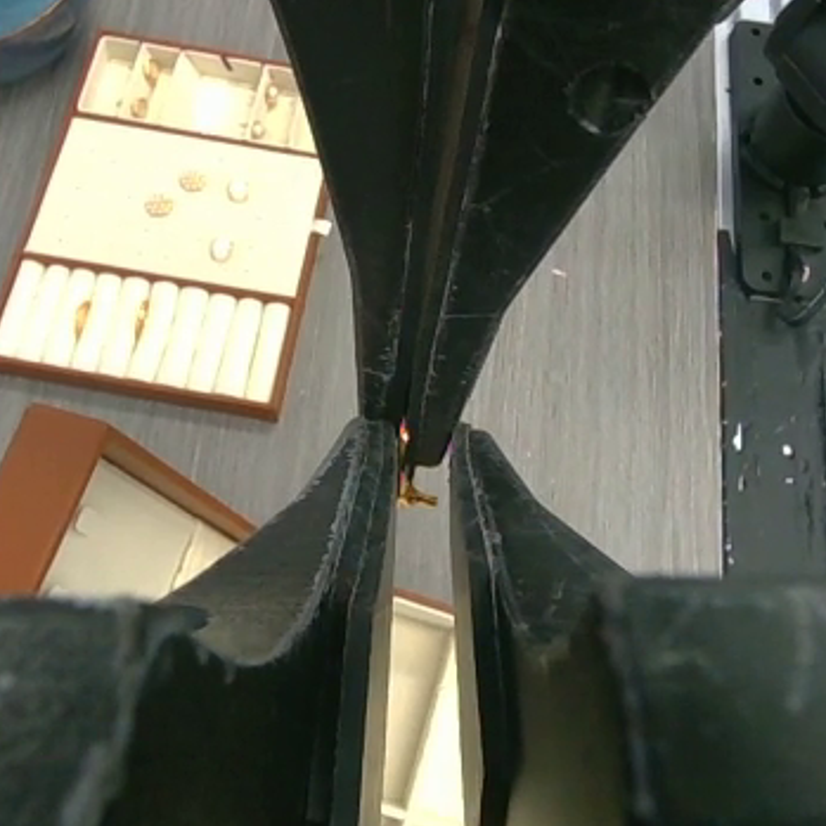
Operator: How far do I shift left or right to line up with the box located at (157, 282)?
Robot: Left 0.146 metres
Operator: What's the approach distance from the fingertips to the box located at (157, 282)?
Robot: 0.256 metres
